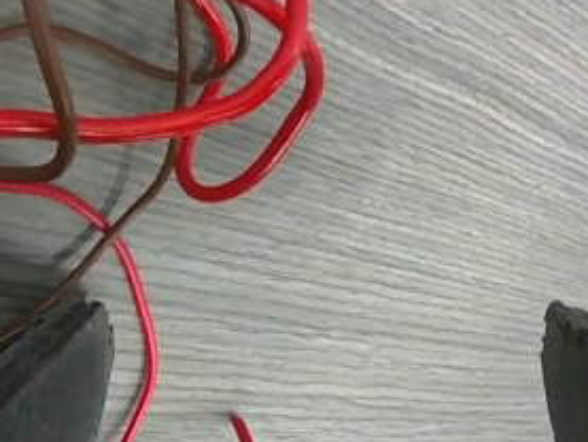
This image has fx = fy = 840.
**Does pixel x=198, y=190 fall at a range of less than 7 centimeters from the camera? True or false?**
false

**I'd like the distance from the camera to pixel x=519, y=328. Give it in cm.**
approximately 24.8 centimeters

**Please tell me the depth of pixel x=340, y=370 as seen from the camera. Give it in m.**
approximately 0.205 meters

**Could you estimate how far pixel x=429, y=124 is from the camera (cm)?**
approximately 18.5 centimeters

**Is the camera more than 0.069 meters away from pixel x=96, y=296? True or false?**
true

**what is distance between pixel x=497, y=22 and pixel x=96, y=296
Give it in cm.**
approximately 10.4 centimeters

